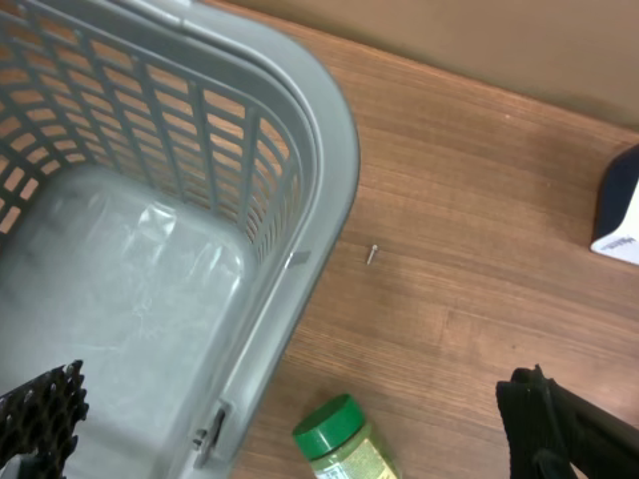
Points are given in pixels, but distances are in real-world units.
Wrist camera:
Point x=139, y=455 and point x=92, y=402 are 6.4 centimeters apart.
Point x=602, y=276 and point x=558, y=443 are 50.1 centimeters apart.
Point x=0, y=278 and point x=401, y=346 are 39.8 centimeters apart.
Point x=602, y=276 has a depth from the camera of 50.0 centimeters.
